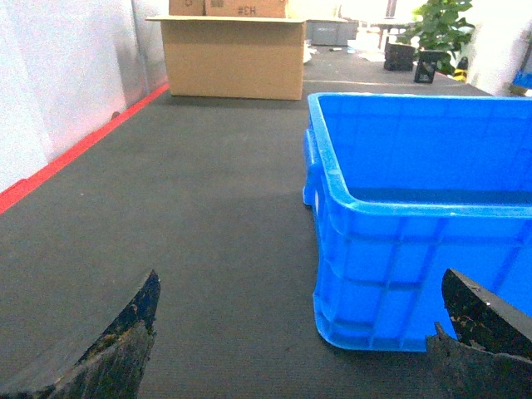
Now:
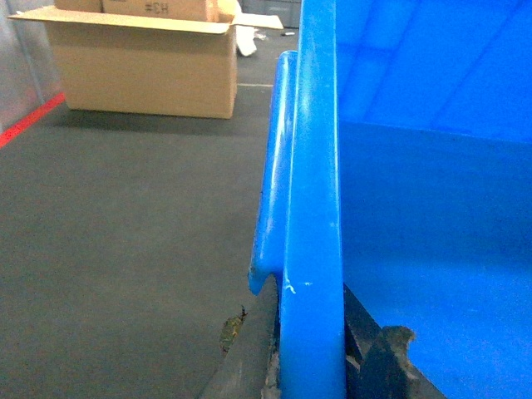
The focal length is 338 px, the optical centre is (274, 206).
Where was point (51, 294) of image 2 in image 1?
[199, 183]
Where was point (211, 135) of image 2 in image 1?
[288, 108]
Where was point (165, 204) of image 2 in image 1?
[262, 145]
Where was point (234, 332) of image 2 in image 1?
on the gripper
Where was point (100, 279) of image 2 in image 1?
[230, 177]
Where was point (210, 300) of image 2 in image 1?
hidden
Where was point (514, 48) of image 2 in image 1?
out of view
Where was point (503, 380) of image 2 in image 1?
out of view
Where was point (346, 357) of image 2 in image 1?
on the gripper
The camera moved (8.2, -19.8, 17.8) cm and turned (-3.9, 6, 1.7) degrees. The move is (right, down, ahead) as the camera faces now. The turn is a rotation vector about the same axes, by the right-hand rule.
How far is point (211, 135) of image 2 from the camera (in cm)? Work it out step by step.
In image 1: (288, 108)
Lens distortion: small
With the camera's turn undone = (288, 108) rotated by (3.9, -6, -1.7) degrees = (249, 82)
Parallax in y = 82 - 135 = -53 px
Pixels from centre = 82 - 206 = -124 px
Depth = (focal length * move down - pixels from centre * move ahead) / parallax = (338 * (-19.8) - (-124) * 17.8) / (-53) = (-6692.4 - (-2207.2)) / (-53) = -4485.2 / (-53) = 84.6 cm
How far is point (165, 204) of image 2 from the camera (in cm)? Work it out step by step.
In image 1: (262, 145)
Lens distortion: small
With the camera's turn undone = (262, 145) rotated by (3.9, -6, -1.7) degrees = (224, 121)
Parallax in y = 121 - 204 = -83 px
Pixels from centre = 121 - 206 = -85 px
Depth = (focal length * move down - pixels from centre * move ahead) / parallax = (338 * (-19.8) - (-85) * 17.8) / (-83) = (-6692.4 - (-1513)) / (-83) = -5179.4 / (-83) = 62.4 cm
